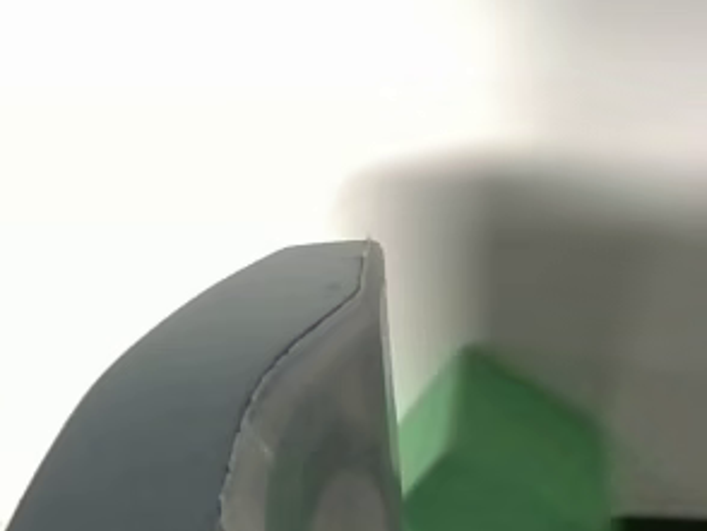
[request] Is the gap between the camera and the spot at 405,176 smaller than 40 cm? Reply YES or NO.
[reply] YES
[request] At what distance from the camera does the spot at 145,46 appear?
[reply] 19.3 cm
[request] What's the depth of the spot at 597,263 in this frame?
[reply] 19.7 cm
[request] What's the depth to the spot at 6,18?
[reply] 19.6 cm
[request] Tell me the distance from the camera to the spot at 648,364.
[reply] 20.5 cm
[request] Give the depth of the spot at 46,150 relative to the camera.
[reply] 20.8 cm
